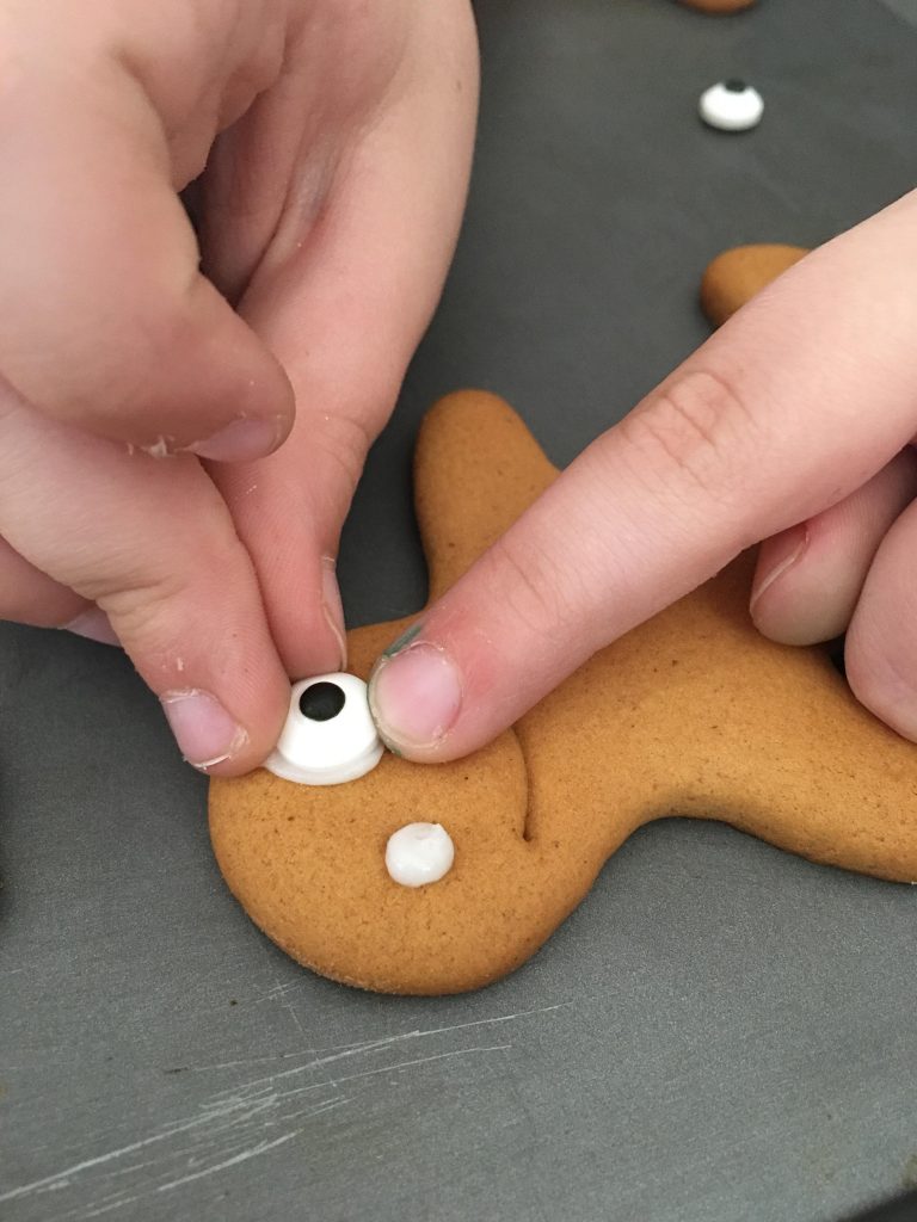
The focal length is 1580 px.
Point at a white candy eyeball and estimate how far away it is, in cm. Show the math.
Location: (326, 732)
Edges: (300, 783), (356, 676)
Span in pixels = √((356 − 300)² + (783 − 676)²) = 121 px
Physical span ≈ 1.2 cm
Depth = focal length × physical span ÷ span in pixels = 1580 × 1.2 ÷ 121 = 15.7 cm
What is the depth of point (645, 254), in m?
0.231
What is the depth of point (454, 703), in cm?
15.2
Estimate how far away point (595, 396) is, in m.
0.208
